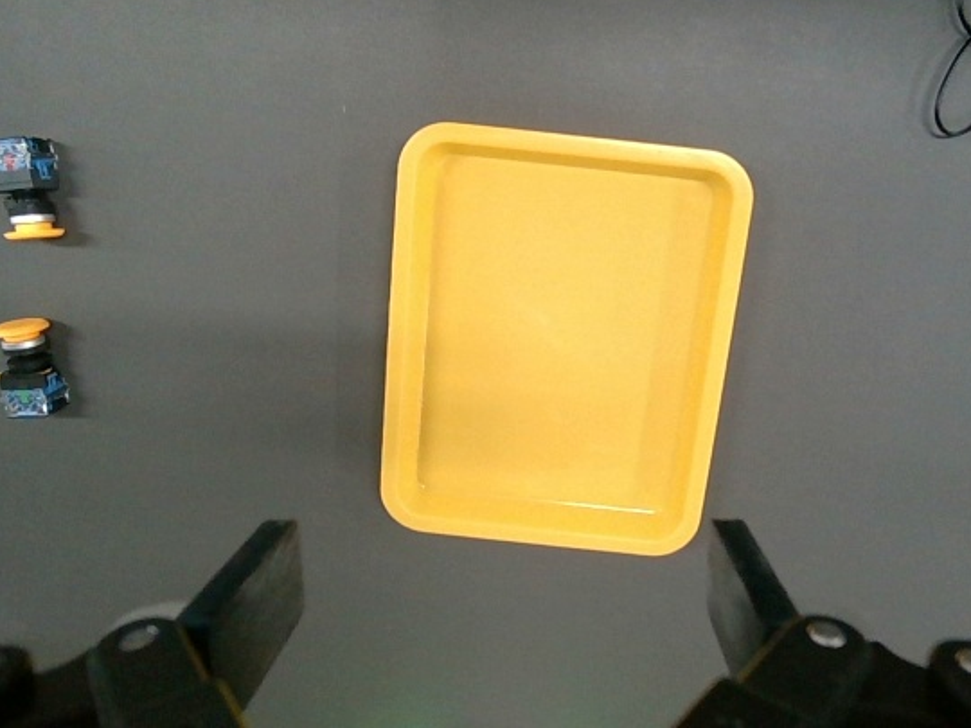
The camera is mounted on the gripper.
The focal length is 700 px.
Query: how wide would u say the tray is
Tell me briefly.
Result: 10.3 in wide.
